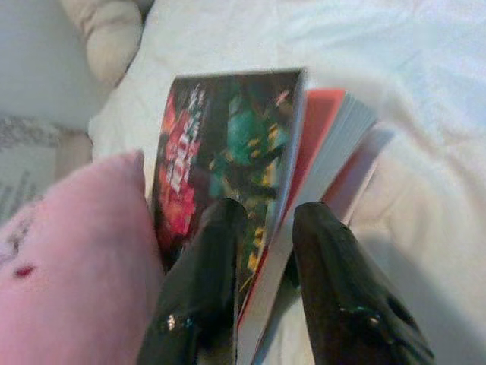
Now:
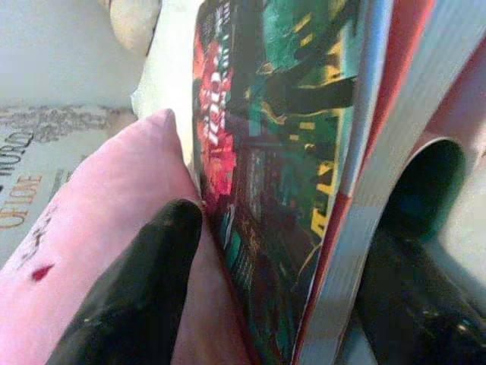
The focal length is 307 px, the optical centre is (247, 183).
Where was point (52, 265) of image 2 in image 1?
[36, 267]
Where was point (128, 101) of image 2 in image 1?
[85, 125]
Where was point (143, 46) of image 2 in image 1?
[114, 79]
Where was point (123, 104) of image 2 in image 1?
[79, 127]
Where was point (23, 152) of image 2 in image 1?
out of view
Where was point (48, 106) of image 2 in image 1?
out of view
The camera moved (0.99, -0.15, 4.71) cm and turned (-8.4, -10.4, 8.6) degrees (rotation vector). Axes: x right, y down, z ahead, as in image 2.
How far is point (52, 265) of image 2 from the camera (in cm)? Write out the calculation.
In image 1: (36, 267)
Lens distortion: small
Without the rotation = (36, 267) rotated by (8.4, 10.4, -8.6) degrees = (124, 237)
Shift in x = 124 − 52 = 72 px
Pixels from centre = 124 − 247 = -123 px
Depth = (focal length × move right − pixels from centre × move ahead) ÷ shift = (307 × 0.99 − (-123) × 4.71) ÷ 72 = (303.93 − (-579.33)) ÷ 72 = 883.26 ÷ 72 = 12.3 cm
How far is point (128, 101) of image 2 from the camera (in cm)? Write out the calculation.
In image 1: (85, 125)
Lens distortion: small
Without the rotation = (85, 125) rotated by (8.4, 10.4, -8.6) degrees = (137, 103)
Shift in x = 137 − 128 = 9 px, too small to triangulate
Estimated depth ≈ 100.1 cm
